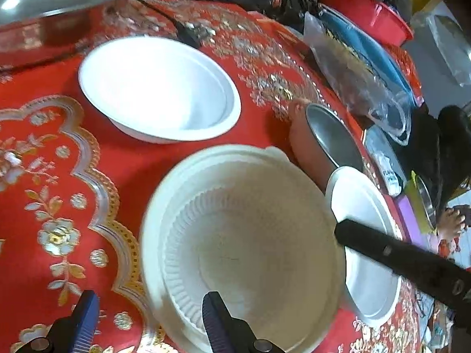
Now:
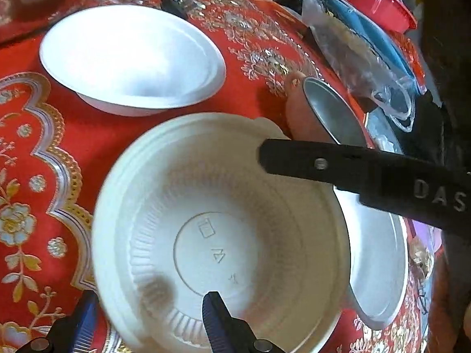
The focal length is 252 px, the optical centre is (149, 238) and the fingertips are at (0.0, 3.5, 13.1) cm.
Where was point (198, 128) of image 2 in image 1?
[221, 158]
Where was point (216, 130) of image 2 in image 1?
[235, 159]
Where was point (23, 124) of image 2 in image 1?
[61, 146]
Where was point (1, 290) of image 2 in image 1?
[46, 295]
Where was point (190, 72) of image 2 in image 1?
[209, 105]
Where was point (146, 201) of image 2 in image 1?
[178, 219]
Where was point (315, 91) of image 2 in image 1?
[316, 116]
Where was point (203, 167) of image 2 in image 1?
[224, 191]
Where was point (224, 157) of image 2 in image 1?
[240, 183]
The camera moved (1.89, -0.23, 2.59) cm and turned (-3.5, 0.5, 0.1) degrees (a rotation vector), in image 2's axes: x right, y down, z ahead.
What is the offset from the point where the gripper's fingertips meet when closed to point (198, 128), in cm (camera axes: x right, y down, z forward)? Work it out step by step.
In image 1: (221, 158)
Lens distortion: large, but it has little effect on this depth
Corrected for the turn = (221, 158) rotated by (3.5, -0.5, -0.1) degrees = (220, 141)
Disparity in x = 220 − 198 = 22 px
Pixels from centre = 220 − 149 = 71 px
Depth = (focal length × move right − pixels from centre × move ahead) ÷ disparity = (252 × 1.89 − 71 × 2.59) ÷ 22 = (476.28 − 183.89) ÷ 22 = 292.39 ÷ 22 = 13.3 cm
Right of the camera ≈ 2.8 cm
Down from the camera ≈ -6.3 cm
Offset = (right, down, depth) − fingertips = (2.8, -6.3, 13.3) − (0.0, 3.5, 13.1) = (2.8, -9.8, 0.2) cm
Between the fingers? no
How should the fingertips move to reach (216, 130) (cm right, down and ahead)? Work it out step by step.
In image 1: (235, 159)
Lens distortion: too large to triangulate
Depth by eye ≈ 12.8 cm
Right of the camera ≈ 3.7 cm
Down from the camera ≈ -6.0 cm
Offset = (right, down, depth) − fingertips = (3.7, -6.0, 12.8) − (0.0, 3.5, 13.1) = (3.7, -9.5, -0.3) cm
Between the fingers? no
